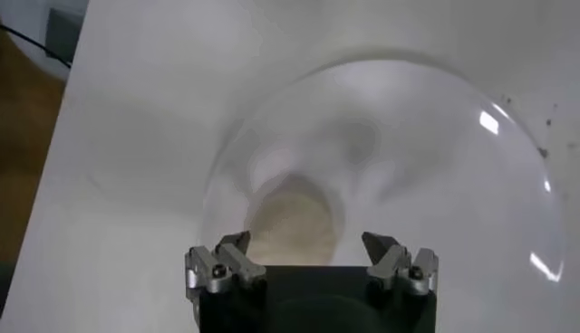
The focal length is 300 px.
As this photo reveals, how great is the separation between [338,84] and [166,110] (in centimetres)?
15.9

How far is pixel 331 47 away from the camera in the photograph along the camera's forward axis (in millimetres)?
277

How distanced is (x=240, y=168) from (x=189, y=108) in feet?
0.25

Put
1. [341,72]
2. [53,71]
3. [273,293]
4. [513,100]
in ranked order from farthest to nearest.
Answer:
[53,71], [513,100], [341,72], [273,293]

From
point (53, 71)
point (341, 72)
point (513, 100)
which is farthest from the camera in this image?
point (53, 71)

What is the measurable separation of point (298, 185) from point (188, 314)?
15.8 centimetres

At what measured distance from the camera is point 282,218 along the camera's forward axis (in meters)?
0.27

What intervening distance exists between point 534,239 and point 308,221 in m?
0.21

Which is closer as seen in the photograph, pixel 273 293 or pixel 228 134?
pixel 273 293

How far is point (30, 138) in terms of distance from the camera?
1002 millimetres

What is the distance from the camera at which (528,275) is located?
0.914 ft

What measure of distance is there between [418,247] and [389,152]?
0.308 ft

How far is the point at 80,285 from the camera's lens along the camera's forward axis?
0.891ft

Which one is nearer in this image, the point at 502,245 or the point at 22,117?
the point at 502,245

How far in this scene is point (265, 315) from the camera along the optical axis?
125 millimetres

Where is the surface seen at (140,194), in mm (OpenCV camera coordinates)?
(-142, 24, 273)

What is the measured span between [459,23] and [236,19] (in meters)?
0.21

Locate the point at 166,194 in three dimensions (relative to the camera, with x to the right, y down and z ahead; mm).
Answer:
(-117, 24, 273)

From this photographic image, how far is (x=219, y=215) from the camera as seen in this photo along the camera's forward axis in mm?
261

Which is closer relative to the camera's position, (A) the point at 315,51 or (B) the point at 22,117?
(A) the point at 315,51

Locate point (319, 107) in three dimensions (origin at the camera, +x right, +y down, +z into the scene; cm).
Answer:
(2.3, -5.3, 26.2)

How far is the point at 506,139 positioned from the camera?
0.27 m

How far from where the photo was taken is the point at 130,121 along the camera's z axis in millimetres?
272
